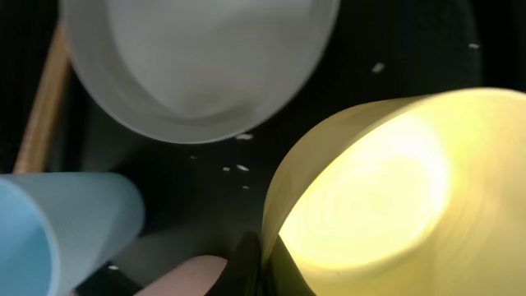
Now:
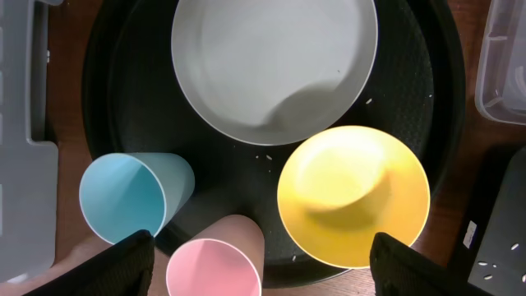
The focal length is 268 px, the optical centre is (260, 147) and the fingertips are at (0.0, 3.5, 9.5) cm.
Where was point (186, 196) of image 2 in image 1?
[120, 239]
